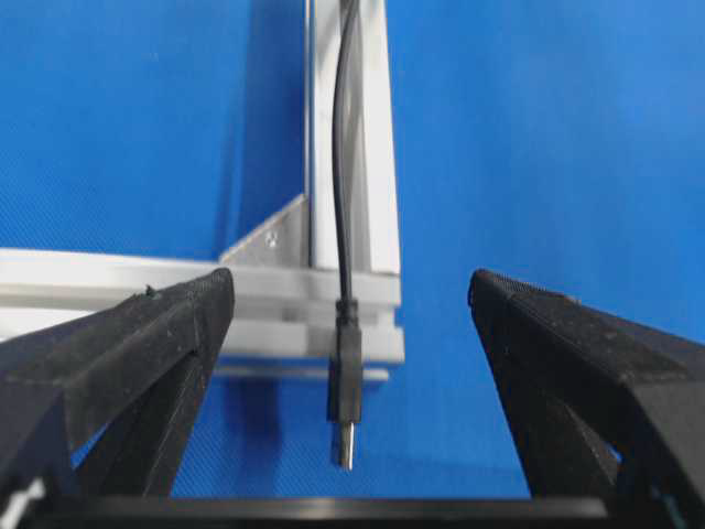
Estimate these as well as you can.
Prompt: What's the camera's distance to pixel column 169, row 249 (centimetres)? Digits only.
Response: 25.0

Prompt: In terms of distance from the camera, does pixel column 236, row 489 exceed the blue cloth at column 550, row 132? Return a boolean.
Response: false

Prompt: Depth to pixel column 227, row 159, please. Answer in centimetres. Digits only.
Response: 27.1

